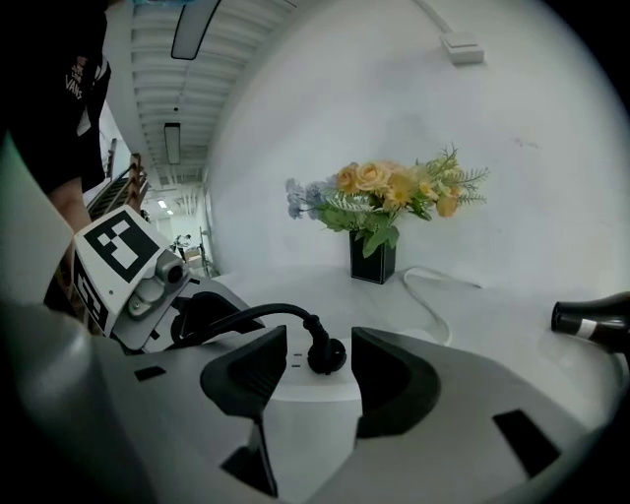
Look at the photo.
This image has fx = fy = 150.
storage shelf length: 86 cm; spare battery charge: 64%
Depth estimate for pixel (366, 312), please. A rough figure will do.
24 cm.
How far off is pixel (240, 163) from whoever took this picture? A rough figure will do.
98 cm.
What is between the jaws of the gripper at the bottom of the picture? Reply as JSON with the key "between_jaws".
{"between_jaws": "white power strip"}
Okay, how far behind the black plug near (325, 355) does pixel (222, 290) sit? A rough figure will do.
6 cm.
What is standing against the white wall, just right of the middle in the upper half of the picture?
It is a black vase holding yellow, orange and blue flowers with green leaves.
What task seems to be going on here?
A black plug seems to be being plugged into or unplugged from a white power strip.
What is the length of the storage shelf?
86 cm
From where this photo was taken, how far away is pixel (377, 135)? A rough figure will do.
32 cm.
